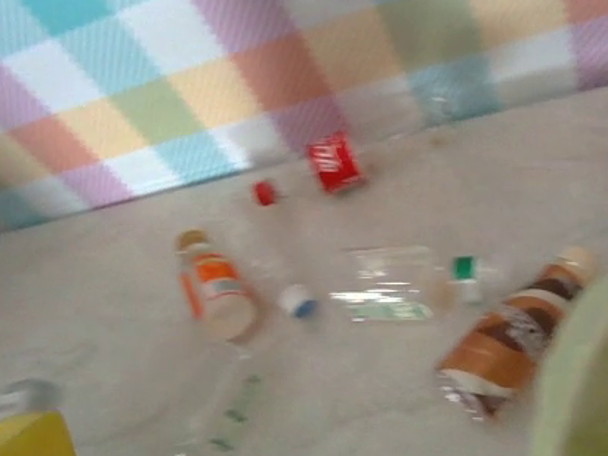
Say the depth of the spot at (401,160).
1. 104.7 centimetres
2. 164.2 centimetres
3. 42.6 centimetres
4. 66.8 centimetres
4. 66.8 centimetres
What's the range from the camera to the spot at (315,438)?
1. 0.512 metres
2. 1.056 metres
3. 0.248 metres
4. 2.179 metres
1. 0.512 metres
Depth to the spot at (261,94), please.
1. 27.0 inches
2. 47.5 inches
1. 27.0 inches
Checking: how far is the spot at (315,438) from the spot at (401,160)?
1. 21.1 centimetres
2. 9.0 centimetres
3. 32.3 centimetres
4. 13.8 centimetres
3. 32.3 centimetres
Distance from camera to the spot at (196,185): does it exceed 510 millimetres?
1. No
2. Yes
2. Yes
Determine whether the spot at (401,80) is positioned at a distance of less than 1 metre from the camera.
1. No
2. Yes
2. Yes
